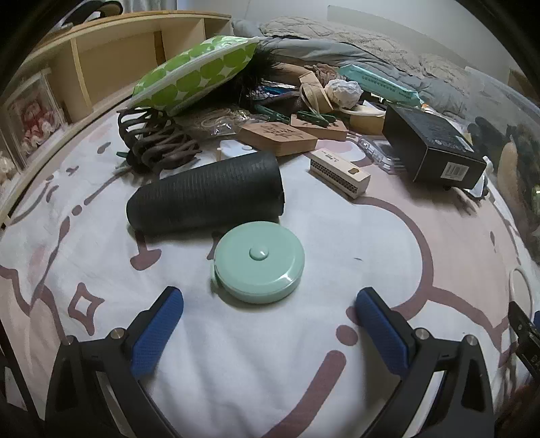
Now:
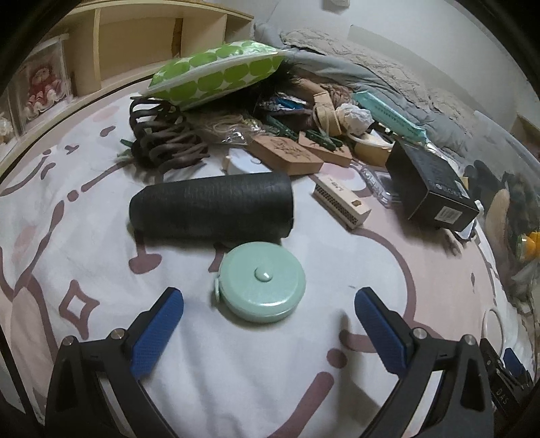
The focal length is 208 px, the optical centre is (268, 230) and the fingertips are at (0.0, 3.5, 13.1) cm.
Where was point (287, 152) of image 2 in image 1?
[277, 134]
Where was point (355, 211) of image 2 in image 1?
[353, 179]
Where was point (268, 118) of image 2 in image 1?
[257, 107]
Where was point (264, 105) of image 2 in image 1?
[251, 96]
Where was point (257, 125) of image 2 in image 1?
[246, 114]
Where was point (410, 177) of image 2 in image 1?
[408, 138]
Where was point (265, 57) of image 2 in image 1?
[236, 48]
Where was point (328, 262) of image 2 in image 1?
[330, 235]
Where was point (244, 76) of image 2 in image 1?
[220, 70]
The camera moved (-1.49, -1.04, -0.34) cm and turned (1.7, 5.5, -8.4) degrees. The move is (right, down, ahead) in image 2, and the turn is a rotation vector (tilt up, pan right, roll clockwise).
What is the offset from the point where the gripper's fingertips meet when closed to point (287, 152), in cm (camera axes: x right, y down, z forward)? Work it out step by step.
Match in image 1: (277, 134)
Lens distortion: too large to triangulate
Depth ~ 19.8 cm
Right of the camera ~ 1.9 cm
Down from the camera ~ -7.9 cm
Offset = (right, down, depth) - fingertips = (1.9, -7.9, 19.8) - (0.0, 3.5, 13.1) = (1.9, -11.4, 6.7) cm
Between the fingers? no
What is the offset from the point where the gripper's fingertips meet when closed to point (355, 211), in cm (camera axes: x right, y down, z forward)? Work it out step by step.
Match in image 1: (353, 179)
Lens distortion: small
With the camera's turn undone = (353, 179) rotated by (-1.7, -5.5, 8.4) degrees = (336, 198)
Disparity in x = 336 - 355 = -19 px
Pixels from centre = 336 - 268 = 68 px
Depth = (focal length * move right - pixels from centre * move ahead) / disparity = (208 * (-1.49) - 68 * (-0.34)) / (-19) = (-309.92 - (-23.12)) / (-19) = -286.8 / (-19) = 15.1 cm
Right of the camera ~ 6.8 cm
Down from the camera ~ -1.5 cm
Offset = (right, down, depth) - fingertips = (6.8, -1.5, 15.1) - (0.0, 3.5, 13.1) = (6.8, -5.0, 2.0) cm
Between the fingers? no
